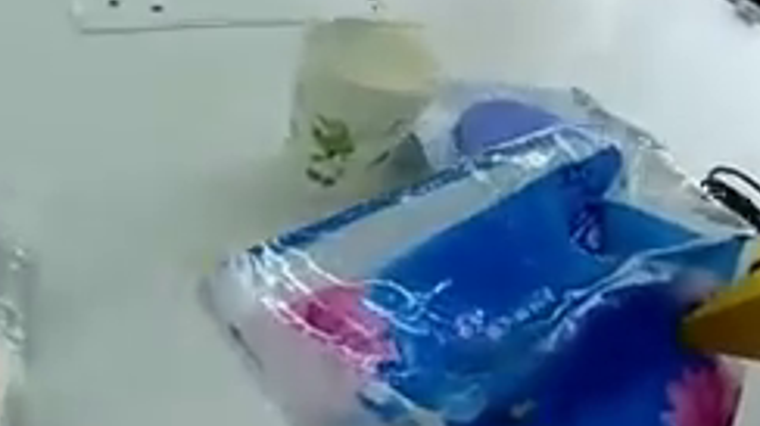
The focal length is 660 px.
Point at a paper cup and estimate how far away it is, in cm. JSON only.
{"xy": [347, 54], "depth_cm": 32.8}
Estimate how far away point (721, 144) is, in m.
0.613
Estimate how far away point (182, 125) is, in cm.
35.7
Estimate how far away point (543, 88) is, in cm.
49.8
